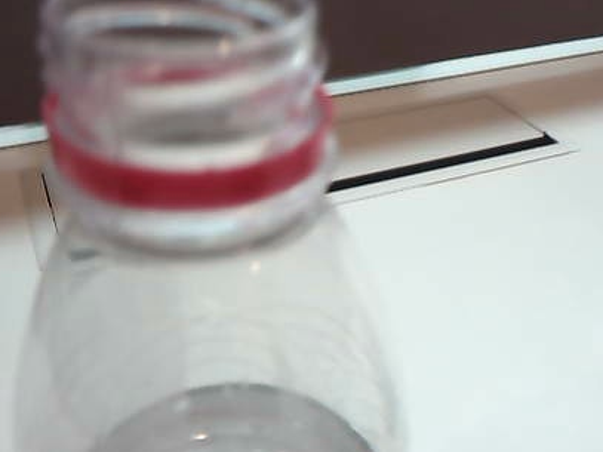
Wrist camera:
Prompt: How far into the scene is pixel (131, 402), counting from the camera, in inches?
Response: 12.2 in

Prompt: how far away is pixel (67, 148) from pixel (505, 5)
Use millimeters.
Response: 388 mm

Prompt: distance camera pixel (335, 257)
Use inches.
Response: 15.9 in

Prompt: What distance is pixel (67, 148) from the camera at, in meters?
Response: 0.491 m

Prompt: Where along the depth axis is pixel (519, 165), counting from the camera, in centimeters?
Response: 49.8 cm

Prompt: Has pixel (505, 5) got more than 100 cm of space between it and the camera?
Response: No

